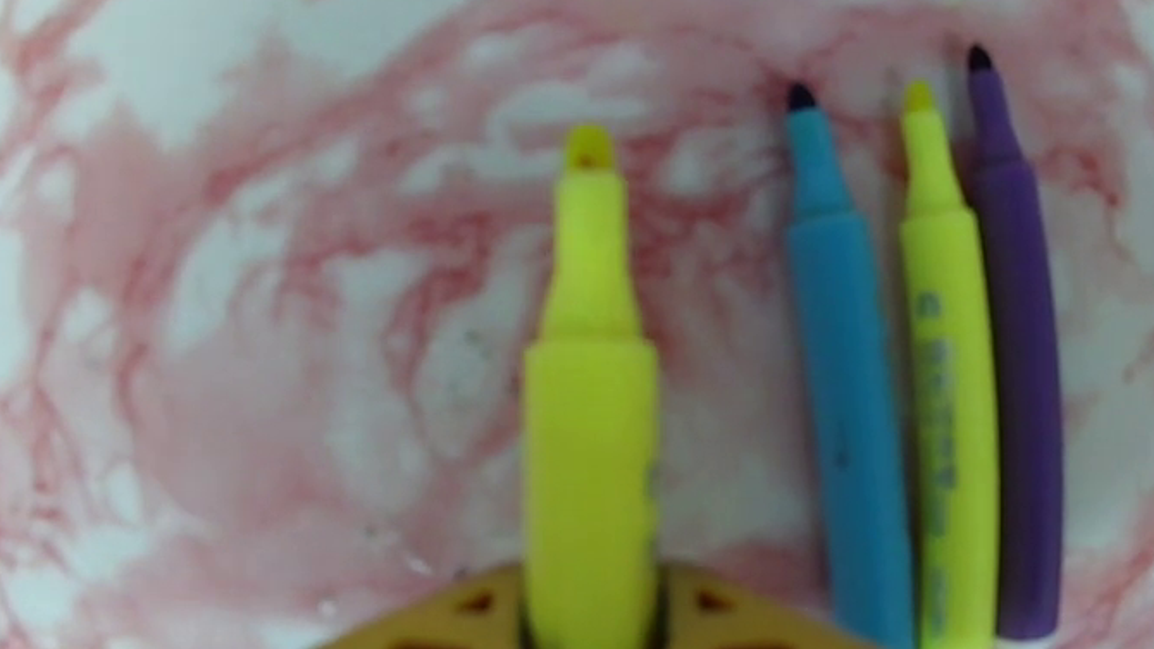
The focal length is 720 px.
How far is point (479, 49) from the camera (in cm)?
13.6
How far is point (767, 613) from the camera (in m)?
0.072
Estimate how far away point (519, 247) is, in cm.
13.1
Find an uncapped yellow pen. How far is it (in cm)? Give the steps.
Position in the image: (589, 408)
Opposite edges: (522, 463), (655, 463)
Apparent size = 655 − 522 = 133 px
Actual size ≈ 1.5 cm
Depth = focal length × actual size ÷ apparent size = 720 × 1.5 ÷ 133 = 8.1 cm
